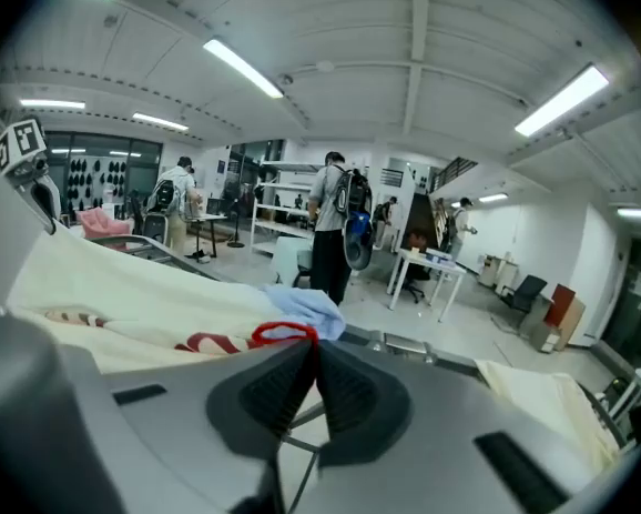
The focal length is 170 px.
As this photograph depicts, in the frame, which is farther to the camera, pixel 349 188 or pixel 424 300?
pixel 424 300

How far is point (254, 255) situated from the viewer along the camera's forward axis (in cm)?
325.1

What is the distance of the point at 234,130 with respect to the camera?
3375 mm

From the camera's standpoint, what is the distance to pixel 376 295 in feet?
8.040

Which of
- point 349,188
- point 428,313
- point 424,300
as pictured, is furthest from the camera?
point 424,300

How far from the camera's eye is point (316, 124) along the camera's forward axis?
287.8cm

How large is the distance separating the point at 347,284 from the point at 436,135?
3.038 metres

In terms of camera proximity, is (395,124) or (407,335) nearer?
(407,335)

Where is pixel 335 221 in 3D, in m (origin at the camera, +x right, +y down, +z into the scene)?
(0.131, -0.309, 1.431)

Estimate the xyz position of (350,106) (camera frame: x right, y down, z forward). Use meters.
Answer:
(0.498, -2.457, 2.152)

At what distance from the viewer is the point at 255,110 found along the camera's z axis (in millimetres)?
2523

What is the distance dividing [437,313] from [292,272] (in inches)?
86.01

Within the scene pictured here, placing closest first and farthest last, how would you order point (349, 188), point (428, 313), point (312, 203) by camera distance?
1. point (349, 188)
2. point (312, 203)
3. point (428, 313)

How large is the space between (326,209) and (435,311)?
2236 mm

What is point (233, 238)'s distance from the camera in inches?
158.95

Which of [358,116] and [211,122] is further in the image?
[211,122]

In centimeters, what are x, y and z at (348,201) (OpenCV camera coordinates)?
(22.7, -44.5, 129.1)

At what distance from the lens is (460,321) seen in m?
1.957

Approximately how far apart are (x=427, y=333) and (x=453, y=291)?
66.2cm

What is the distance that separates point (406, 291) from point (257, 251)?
3143mm

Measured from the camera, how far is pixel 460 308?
2.374 m

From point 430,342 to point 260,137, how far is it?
500.4cm

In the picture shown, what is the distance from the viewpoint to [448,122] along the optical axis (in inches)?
70.05
